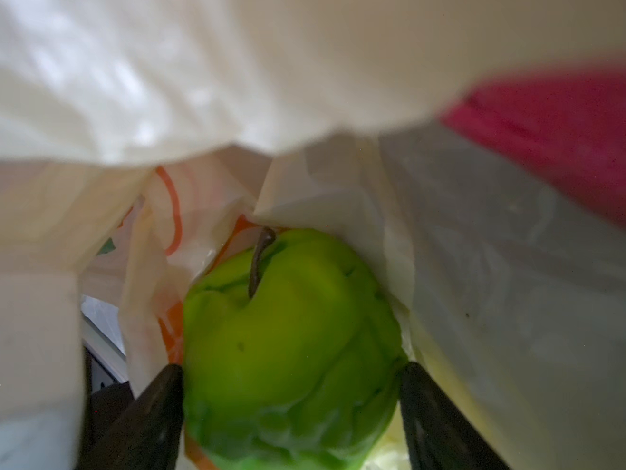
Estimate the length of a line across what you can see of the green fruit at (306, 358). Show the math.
Real size ≈ 6.5 cm
Edges: (185, 358), (406, 358)
Size in the image = 406 − 185 = 221 px
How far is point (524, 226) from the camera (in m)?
0.09
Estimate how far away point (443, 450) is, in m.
0.07
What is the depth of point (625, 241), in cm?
8.0
